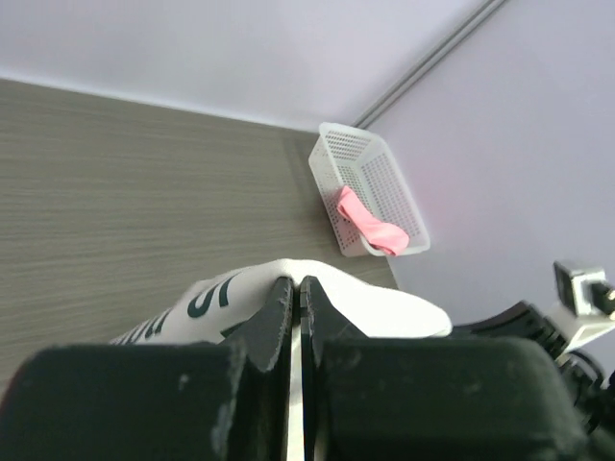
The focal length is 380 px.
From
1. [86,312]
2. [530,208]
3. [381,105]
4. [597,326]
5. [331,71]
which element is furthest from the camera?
[381,105]

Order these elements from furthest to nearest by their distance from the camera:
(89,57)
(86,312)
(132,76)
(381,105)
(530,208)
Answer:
(381,105) → (530,208) → (132,76) → (89,57) → (86,312)

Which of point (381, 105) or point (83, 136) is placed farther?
point (381, 105)

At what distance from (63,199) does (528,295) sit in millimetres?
894

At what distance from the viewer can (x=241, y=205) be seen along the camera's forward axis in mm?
772

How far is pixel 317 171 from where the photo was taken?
3.040 ft

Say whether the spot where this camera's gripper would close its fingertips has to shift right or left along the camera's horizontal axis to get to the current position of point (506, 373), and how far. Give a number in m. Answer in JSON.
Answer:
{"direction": "right", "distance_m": 0.021}

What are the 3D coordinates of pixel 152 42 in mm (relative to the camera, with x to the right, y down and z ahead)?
(-268, -326, 641)

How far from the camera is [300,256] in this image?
0.80m

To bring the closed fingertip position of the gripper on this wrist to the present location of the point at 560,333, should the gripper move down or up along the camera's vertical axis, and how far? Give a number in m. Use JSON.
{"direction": "down", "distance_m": 0.067}

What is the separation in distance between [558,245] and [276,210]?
58.1cm

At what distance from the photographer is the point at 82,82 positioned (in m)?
0.67

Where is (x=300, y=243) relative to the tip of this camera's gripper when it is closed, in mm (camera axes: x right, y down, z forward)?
(-14, 5, 672)

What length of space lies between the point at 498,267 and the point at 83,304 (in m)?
0.81

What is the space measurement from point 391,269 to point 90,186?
69.3 centimetres

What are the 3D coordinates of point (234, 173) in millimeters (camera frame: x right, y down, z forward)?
(-156, -126, 800)

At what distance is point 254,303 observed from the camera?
0.15 metres

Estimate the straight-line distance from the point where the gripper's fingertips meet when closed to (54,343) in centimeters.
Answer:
48.5

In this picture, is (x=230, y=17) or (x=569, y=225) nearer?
(x=230, y=17)

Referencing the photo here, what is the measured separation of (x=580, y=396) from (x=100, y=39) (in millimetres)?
781

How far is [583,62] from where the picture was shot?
69.8 cm

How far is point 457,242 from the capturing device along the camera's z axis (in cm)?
91.2

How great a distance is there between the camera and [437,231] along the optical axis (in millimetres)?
951

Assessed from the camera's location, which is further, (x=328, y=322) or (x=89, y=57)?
(x=89, y=57)

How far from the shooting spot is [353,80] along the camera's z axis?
2.994ft

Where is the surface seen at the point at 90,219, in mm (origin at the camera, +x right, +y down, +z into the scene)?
(-337, -20, 580)

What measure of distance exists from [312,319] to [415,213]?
36.57 inches
